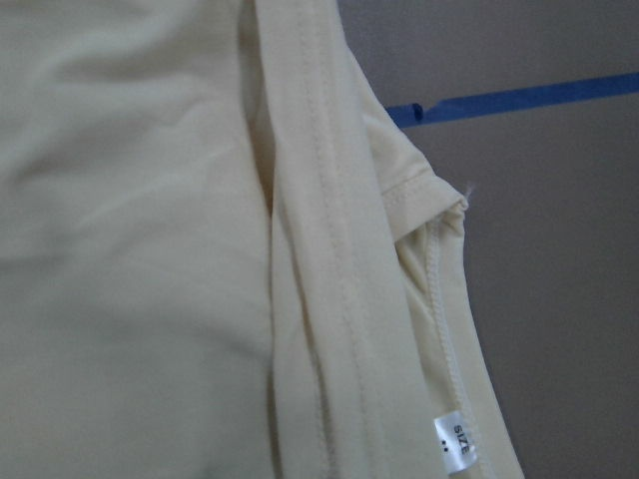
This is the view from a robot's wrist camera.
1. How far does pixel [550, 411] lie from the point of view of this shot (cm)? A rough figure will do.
18 cm
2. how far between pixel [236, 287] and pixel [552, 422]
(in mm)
136 mm
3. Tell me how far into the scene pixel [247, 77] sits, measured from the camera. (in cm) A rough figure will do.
18 cm
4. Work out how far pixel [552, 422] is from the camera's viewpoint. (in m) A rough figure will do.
0.18 m
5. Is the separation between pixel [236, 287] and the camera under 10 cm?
no
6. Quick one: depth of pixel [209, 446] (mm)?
152 mm
